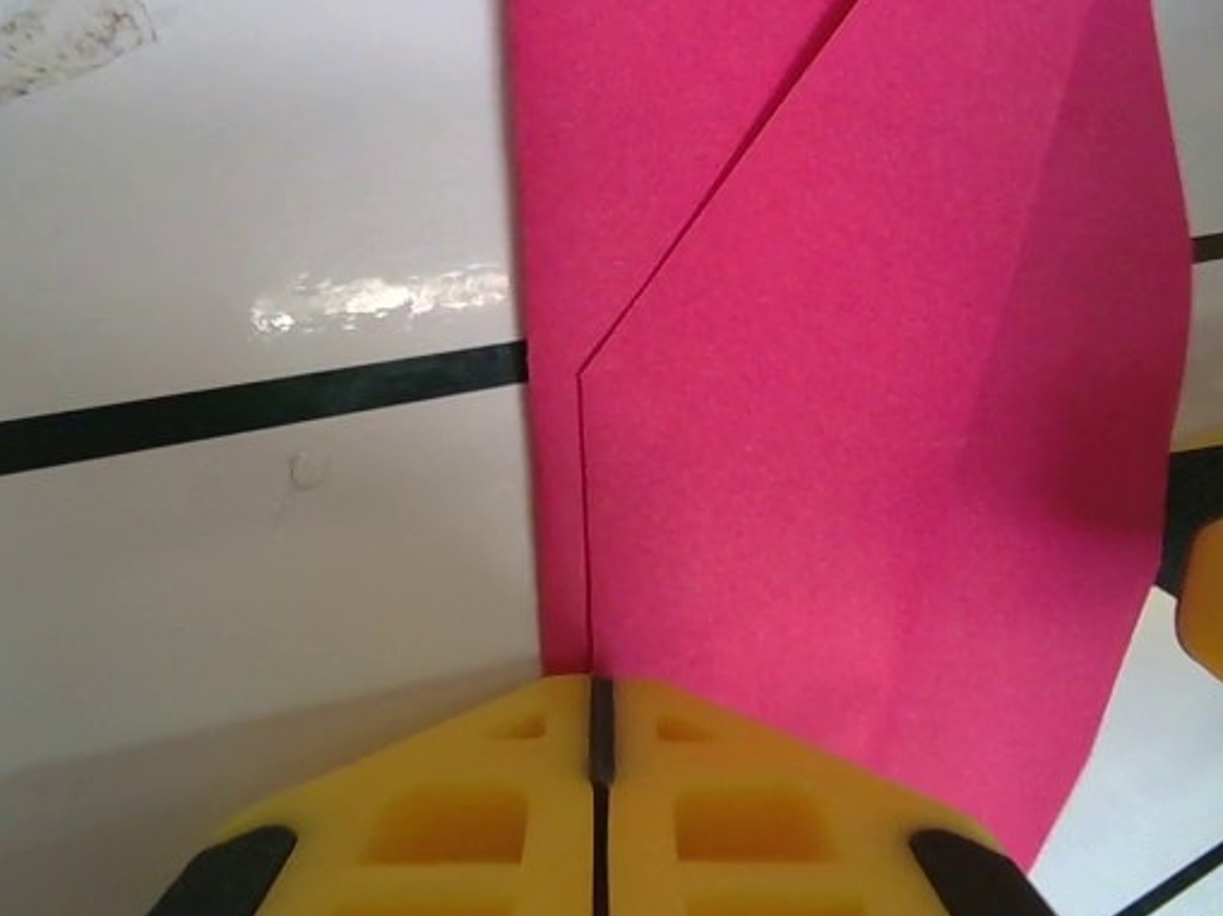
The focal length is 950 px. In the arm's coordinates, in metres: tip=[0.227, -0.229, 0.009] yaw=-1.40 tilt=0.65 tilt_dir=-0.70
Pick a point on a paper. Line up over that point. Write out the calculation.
Paper: pixel (858, 400)
Spot straight below the gripper: (600, 722)
Error right in the image ≈ 0.031 m
Error up in the image ≈ 0.031 m
Image right, in the arm's axes = (cos(yaw), sin(yaw)) = (cos(-1.40), sin(-1.40)) = (0.170, -0.985)
Image up, in the arm's axes = (-sin(yaw), cos(yaw)) = (0.985, 0.170)
Move = error right × image right + error up × image up = 0.031 × (0.170, -0.985) + 0.031 × (0.985, 0.170) = (0.036, -0.025) m
New position = tip + move = (0.227, -0.229) + (0.036, -0.025) = (0.263, -0.254) m
Length of the move = √(0.036² + (-0.025)²) = 0.044 m
Already lined up (within 0.02 m)? 0.044 ≥ 0.02, so no
